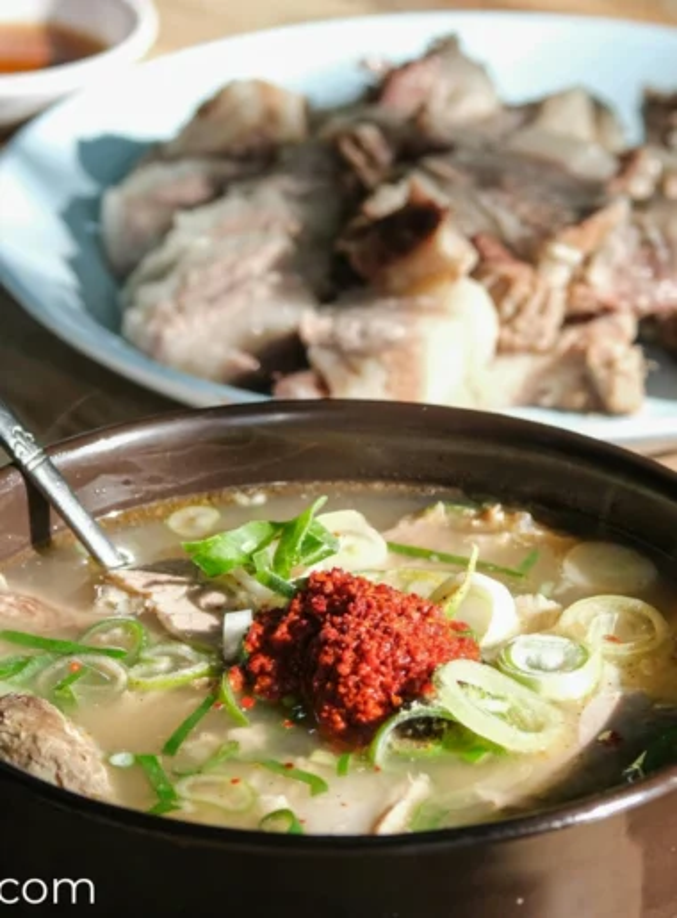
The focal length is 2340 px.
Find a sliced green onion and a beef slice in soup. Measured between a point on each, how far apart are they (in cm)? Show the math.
Sliced green onion: pixel (451, 558), depth ≈ 51.4 cm
Beef slice in soup: pixel (177, 599), depth ≈ 49.4 cm
Difference in the image plane ≈ 5.9 cm
Depth difference = 51.4 - 49.4 = 2.0 cm
Straight-line distance = √(difference in the image plane² + depth difference²) = √(5.9² + 2.0²) = 6.2 cm
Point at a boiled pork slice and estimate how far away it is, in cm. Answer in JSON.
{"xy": [239, 273], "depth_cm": 68.5}
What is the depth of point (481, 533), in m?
0.52
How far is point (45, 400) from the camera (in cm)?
65.0
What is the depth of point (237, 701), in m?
0.46
